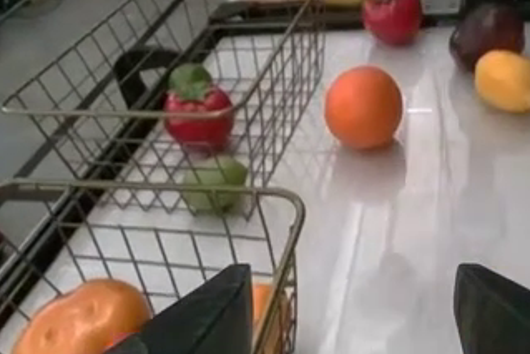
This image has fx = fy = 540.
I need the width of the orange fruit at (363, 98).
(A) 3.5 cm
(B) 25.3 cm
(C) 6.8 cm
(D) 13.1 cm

C

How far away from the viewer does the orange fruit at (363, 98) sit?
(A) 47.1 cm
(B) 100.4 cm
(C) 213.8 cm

A

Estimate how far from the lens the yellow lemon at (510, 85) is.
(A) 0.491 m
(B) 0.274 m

A

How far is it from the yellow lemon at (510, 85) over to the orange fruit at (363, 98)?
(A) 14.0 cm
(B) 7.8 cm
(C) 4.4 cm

A

